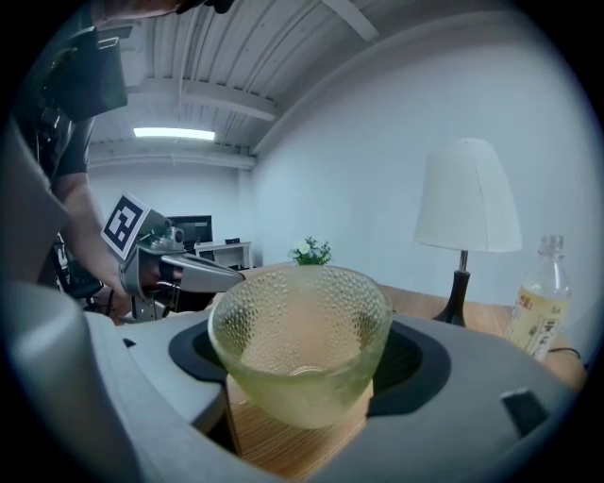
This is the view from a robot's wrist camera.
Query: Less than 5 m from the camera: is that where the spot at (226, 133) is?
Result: yep
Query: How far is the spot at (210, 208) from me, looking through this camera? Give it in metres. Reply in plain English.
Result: Around 2.71 m.
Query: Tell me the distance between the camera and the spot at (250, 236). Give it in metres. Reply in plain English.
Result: Estimated at 2.89 m.
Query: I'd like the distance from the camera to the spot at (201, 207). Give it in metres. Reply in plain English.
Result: 2.60 m or so.
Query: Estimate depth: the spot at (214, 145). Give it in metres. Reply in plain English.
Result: 2.38 m or so.
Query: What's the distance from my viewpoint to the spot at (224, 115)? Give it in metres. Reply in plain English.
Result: Roughly 1.65 m.
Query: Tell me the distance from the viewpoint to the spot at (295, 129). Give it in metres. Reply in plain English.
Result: It's roughly 1.48 m from the lens.
